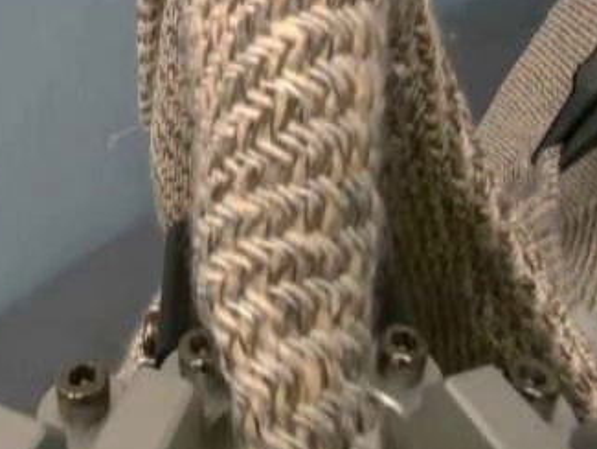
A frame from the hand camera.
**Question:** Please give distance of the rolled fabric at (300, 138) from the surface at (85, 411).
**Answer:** ~4.8 centimetres

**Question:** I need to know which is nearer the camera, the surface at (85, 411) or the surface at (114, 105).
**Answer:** the surface at (85, 411)

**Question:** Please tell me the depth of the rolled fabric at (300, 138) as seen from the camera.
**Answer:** ~9.9 centimetres

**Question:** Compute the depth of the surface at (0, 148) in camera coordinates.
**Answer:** ~53.2 centimetres

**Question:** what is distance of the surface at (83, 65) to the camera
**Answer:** ~55.5 centimetres

